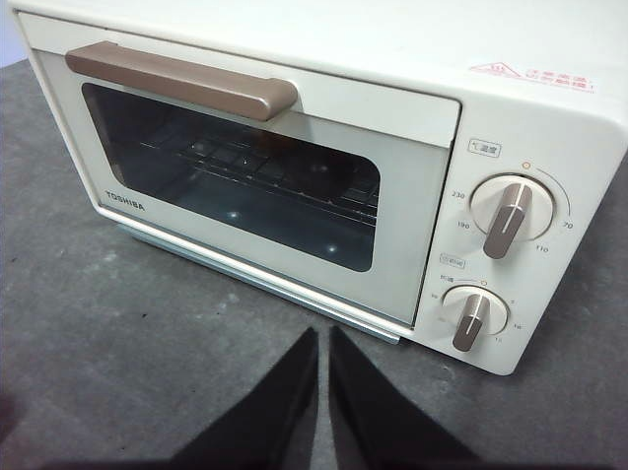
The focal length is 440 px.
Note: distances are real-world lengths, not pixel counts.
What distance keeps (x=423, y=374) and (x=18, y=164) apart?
489mm

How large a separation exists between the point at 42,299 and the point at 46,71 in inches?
6.95

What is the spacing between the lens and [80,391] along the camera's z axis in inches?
11.98

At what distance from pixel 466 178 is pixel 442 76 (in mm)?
47

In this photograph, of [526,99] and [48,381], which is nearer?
[526,99]

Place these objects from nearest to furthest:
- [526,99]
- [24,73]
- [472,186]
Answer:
1. [526,99]
2. [472,186]
3. [24,73]

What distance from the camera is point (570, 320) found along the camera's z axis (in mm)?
341

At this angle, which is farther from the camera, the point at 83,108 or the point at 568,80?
the point at 83,108

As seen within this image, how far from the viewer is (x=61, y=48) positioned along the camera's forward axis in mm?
286

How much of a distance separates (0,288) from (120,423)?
178 mm

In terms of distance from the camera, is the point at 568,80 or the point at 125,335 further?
the point at 125,335

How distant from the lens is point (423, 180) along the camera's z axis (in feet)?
0.719

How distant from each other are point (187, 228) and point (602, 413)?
32.2cm

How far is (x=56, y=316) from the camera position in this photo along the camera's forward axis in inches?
13.82

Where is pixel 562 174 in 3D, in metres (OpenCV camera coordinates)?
(0.102, -0.025, 0.182)

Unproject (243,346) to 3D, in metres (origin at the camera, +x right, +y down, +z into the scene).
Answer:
(-0.052, 0.082, 0.328)

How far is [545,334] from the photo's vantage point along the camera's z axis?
1.093 ft

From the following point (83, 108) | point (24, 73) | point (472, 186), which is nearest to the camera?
point (472, 186)

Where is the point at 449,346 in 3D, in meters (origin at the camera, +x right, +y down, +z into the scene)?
(0.086, 0.071, 0.283)

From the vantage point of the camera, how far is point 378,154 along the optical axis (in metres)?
0.223

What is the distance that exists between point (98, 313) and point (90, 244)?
0.086m

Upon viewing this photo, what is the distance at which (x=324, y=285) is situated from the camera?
314mm

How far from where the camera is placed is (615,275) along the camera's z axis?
37.6cm
